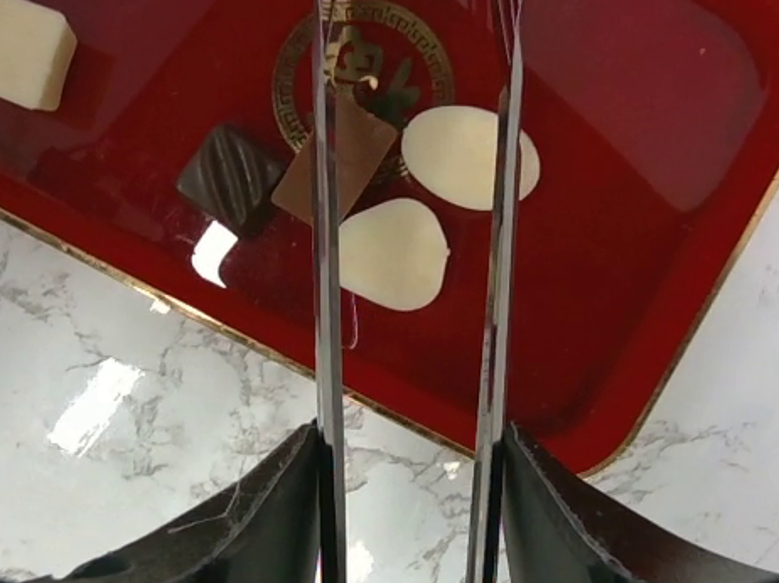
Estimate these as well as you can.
**Question:** The dark square near (231, 174) gets reached by a sideways scan starting at the image centre if the scan goes which way, left or right?
**Answer:** left

**Question:** To slide the red tray near (692, 147) away from the centre of the photo, which side of it should you push on, left or right?
**Answer:** left

**Question:** If the white square near (9, 44)'s image x-coordinate (increasing rightward) were mistakenly reported using the dark square near (231, 174)'s, would the value be too small or too large?
**Answer:** too large

